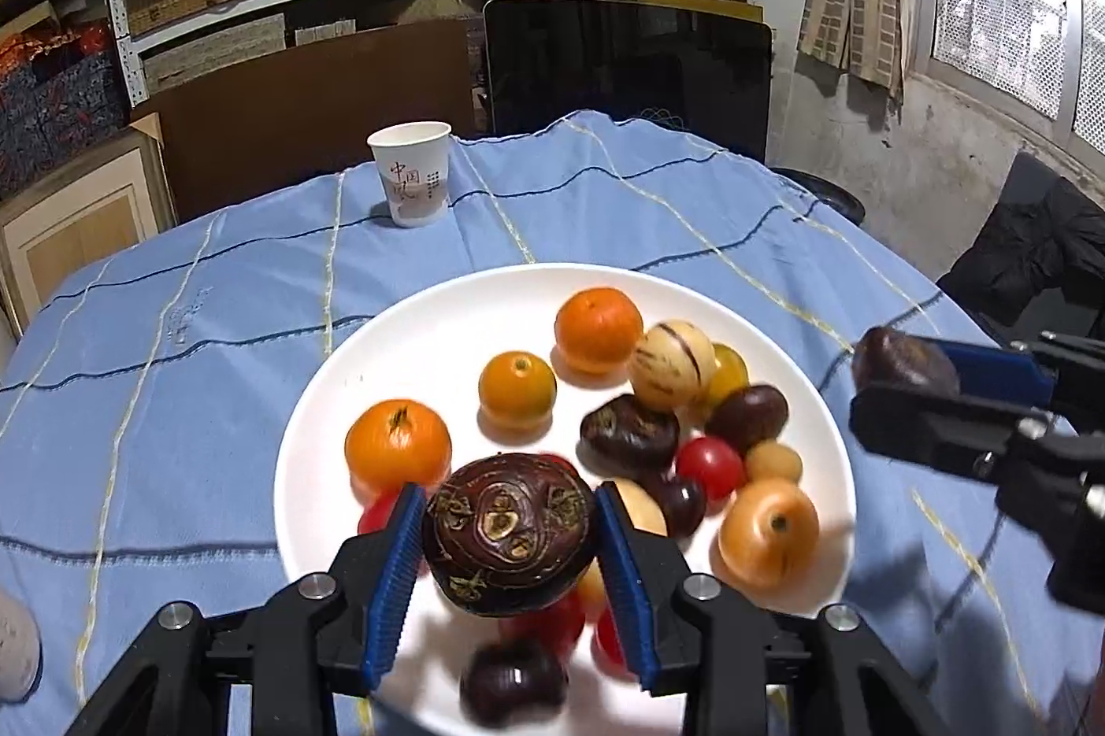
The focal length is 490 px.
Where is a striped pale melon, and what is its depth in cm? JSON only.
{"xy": [671, 364], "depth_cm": 19.2}
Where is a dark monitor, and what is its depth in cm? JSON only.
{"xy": [624, 71], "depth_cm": 112.9}
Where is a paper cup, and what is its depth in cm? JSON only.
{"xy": [411, 171], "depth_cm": 37.5}
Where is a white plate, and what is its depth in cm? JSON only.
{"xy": [387, 362], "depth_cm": 25.2}
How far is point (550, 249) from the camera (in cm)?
37.5
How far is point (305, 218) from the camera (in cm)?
44.7
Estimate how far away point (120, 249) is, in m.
0.916
